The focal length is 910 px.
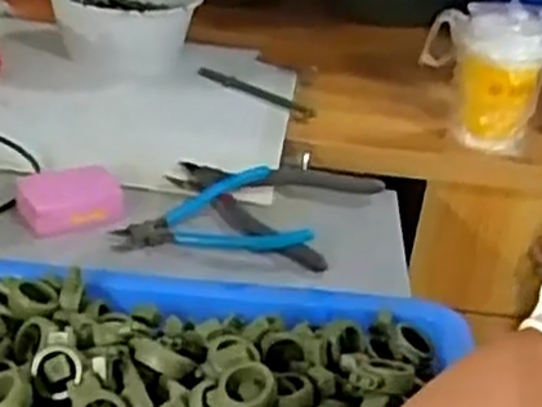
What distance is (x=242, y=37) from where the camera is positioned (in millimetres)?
1117

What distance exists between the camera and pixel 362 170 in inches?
34.48

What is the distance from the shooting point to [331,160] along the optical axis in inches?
34.08

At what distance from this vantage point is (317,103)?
0.948 m

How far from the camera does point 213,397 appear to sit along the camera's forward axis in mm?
423

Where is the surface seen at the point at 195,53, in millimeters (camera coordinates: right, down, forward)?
(-86, -168, 1025)

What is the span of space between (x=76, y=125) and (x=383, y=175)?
0.979ft

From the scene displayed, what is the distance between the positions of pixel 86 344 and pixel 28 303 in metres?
0.053

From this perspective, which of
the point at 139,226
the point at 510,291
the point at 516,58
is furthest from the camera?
the point at 510,291

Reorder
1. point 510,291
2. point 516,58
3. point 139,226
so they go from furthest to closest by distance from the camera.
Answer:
point 510,291
point 516,58
point 139,226

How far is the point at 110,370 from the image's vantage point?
42.7cm

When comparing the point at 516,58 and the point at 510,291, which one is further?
the point at 510,291

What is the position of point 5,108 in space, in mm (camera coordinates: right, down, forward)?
(-261, -93, 885)

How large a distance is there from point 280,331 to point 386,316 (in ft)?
0.228

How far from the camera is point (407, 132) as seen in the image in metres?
0.911

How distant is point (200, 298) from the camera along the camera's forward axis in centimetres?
51.4

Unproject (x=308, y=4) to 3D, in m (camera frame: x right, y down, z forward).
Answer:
(0.046, -0.253, 1.177)

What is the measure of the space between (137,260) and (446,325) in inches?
10.39

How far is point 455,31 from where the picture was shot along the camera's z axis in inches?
33.04

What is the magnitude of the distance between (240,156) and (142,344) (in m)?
0.466

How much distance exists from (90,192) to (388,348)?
320mm
